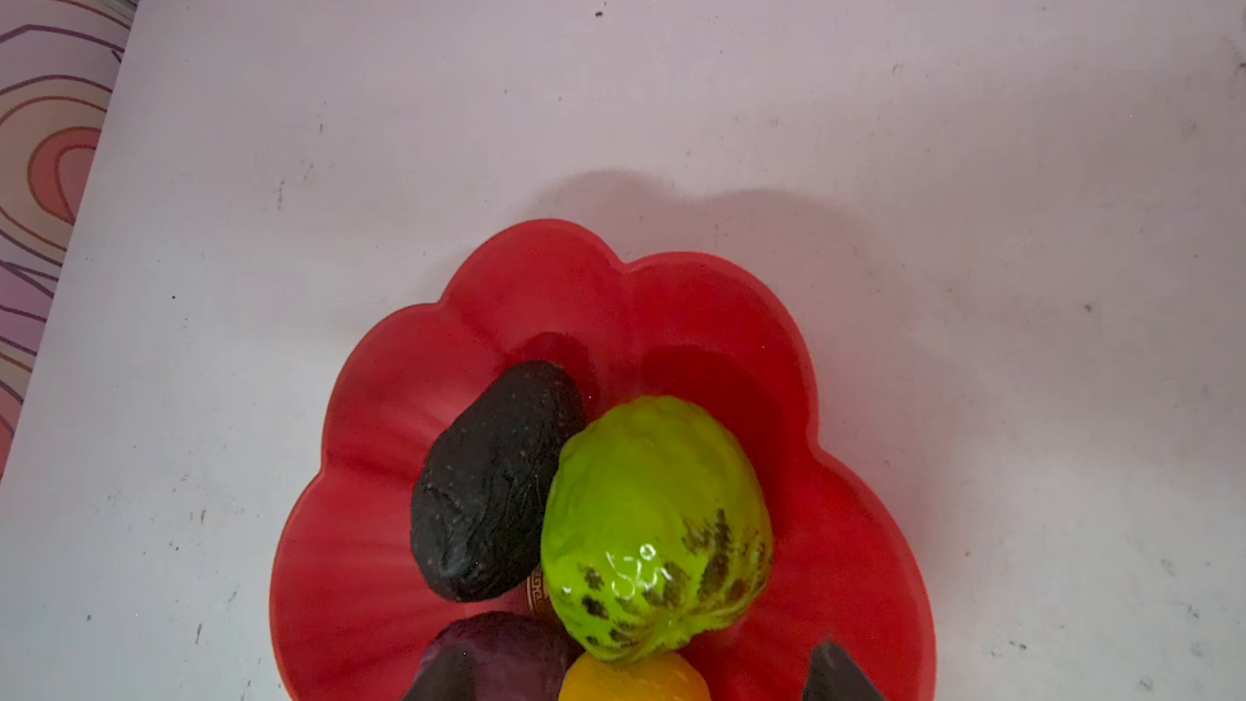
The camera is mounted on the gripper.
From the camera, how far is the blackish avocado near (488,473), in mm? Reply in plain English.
The z-distance from the camera to the blackish avocado near (488,473) is 211 millimetres.
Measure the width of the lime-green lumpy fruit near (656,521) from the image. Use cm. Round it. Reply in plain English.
A gripper closing on the lime-green lumpy fruit near (656,521) needs an opening of about 7 centimetres.
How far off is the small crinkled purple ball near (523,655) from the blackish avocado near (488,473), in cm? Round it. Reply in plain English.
Between the blackish avocado near (488,473) and the small crinkled purple ball near (523,655), the distance is 6 centimetres.
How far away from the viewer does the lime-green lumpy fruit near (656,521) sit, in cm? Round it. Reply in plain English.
The distance from the camera to the lime-green lumpy fruit near (656,521) is 16 centimetres.
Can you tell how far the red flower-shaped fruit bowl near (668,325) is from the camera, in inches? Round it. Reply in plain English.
Relative to the camera, the red flower-shaped fruit bowl near (668,325) sits at a depth of 9 inches.
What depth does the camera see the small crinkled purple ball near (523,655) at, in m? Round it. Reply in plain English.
From where the picture was taken, the small crinkled purple ball near (523,655) is about 0.21 metres away.
